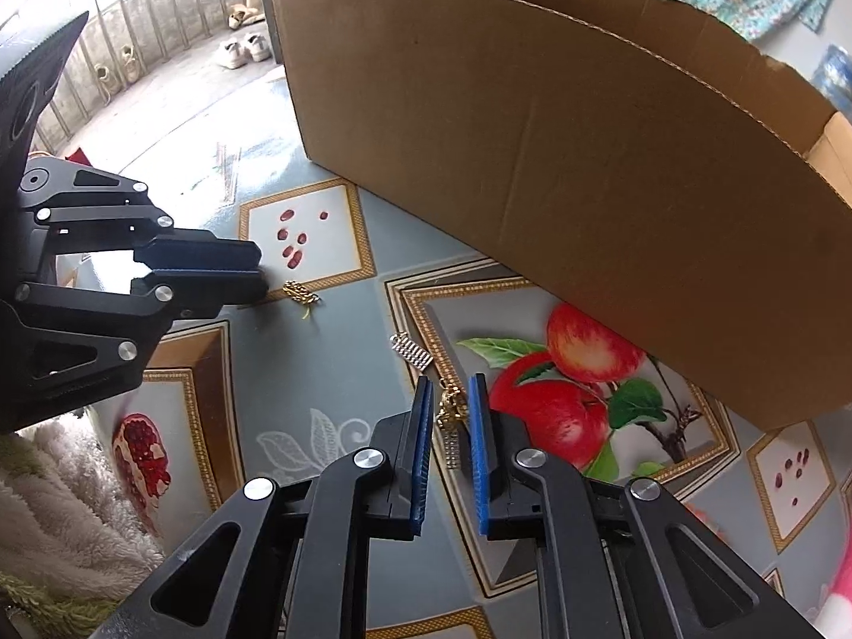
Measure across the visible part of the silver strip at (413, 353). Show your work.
Actual size ~ 2.3 cm
Endpoints: (392, 334), (427, 366)
Size in pixels = sqrt((427 - 392)**2 + (366 - 334)**2) = 47 px
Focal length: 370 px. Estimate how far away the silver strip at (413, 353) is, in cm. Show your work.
Distance from the camera = focal length * actual size / size in pixels = 370 * 2.3 / 47 = 18.1 cm
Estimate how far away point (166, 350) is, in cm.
16.1
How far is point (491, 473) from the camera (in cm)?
7.6
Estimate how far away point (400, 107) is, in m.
0.15
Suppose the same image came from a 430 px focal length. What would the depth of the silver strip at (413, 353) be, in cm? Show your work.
Distance from the camera = focal length * actual size / size in pixels = 430 * 2.3 / 47 = 21.0 cm
